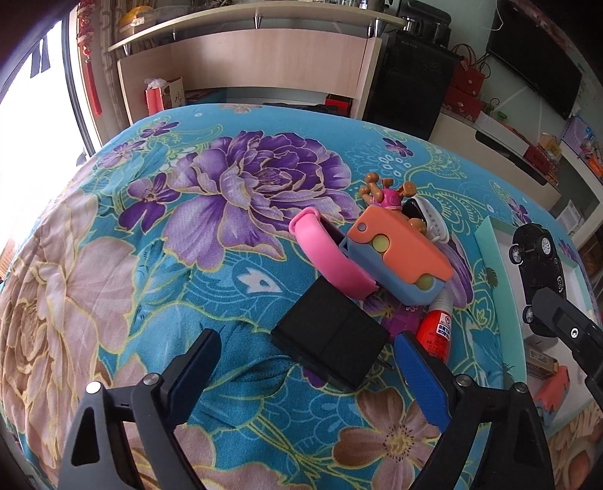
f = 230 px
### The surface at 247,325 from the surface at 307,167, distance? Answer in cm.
About 17.4cm.

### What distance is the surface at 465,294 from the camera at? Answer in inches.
About 6.5in.

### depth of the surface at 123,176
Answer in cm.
About 19.2cm.

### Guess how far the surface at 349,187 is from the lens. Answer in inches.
About 8.5in.

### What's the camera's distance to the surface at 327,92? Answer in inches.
About 41.2in.

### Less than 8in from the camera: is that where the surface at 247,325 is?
Yes.

